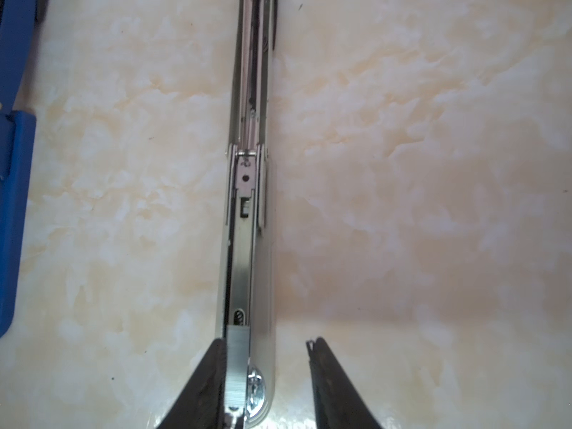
Depth reading at pixel (381, 99) in cm? Answer in JSON. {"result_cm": 17.0}
Which lies at the greater depth: pixel (30, 226) or pixel (221, 355)? Answer in JSON. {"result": "pixel (30, 226)"}
What's the depth to pixel (510, 279) in cm? Answer in JSON. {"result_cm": 15.4}
Compute the depth of pixel (144, 407) in camera coordinates. Measure in cm. Answer in JSON. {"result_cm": 14.1}
Estimate the camera's range to pixel (139, 268). Measure in cm. Answer in JSON. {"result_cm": 15.3}
